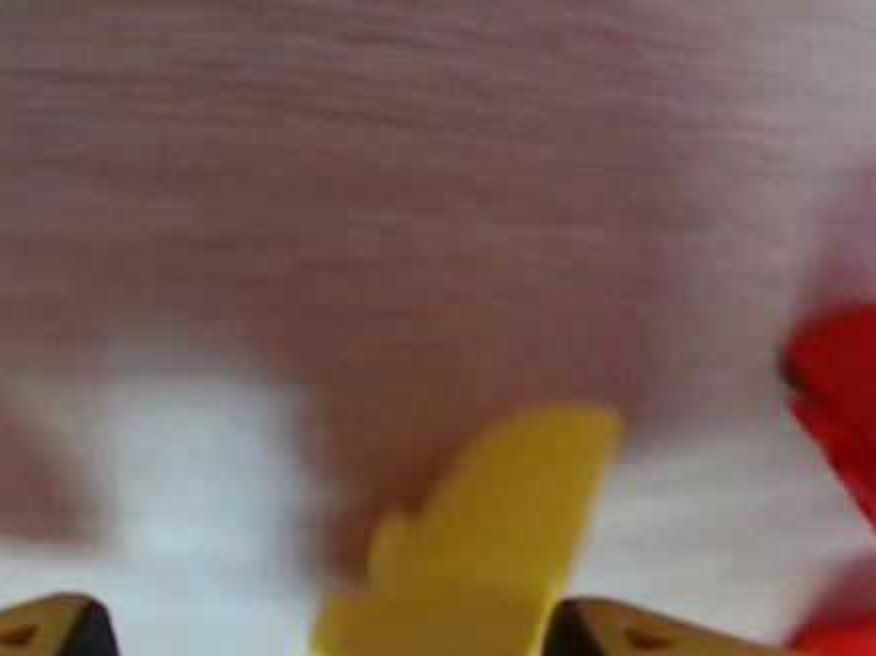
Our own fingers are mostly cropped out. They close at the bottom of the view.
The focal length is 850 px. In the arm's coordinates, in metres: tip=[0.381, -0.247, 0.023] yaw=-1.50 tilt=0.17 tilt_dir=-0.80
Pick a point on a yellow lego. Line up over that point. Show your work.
Yellow lego: at (455, 601)
Spot straight below the gripper: (341, 638)
Offset right in the image ≈ 0.010 m
Offset up in the image ≈ 0.012 m
Image right, in the arm's axes = (cos(yaw), sin(yaw)) = (cos(-1.50), sin(-1.50)) = (0.071, -0.997)
Image up, in the arm's axes = (-sin(yaw), cos(yaw)) = (0.997, 0.071)
Move = offset right × image right + offset up × image up = 0.010 × (0.071, -0.997) + 0.012 × (0.997, 0.071) = (0.013, -0.009) m
Goal = tip + move = (0.381, -0.247) + (0.013, -0.009) = (0.394, -0.256) m
Distance to move = √(0.013² + (-0.009)²) = 0.016 m
Already lined up (within 0.02 m)? 0.016 < 0.02, so yes
